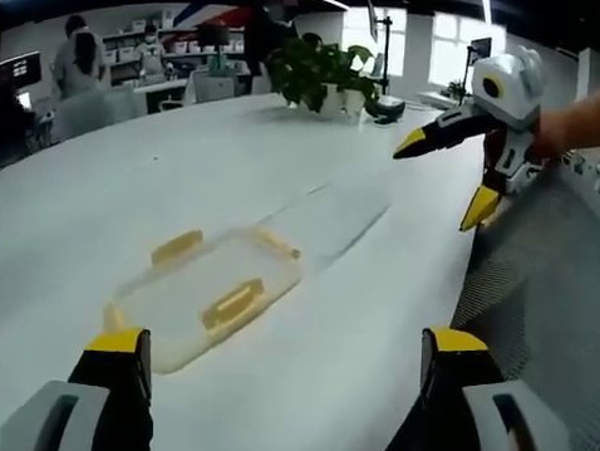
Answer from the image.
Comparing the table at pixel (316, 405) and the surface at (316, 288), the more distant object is the surface at (316, 288).
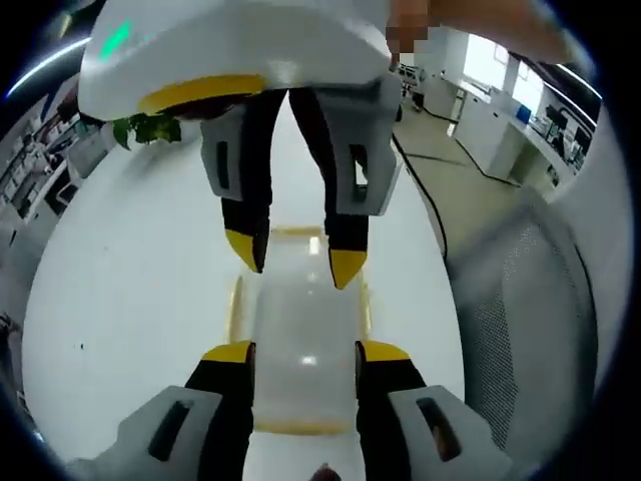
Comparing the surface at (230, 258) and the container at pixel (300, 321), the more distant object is the surface at (230, 258).
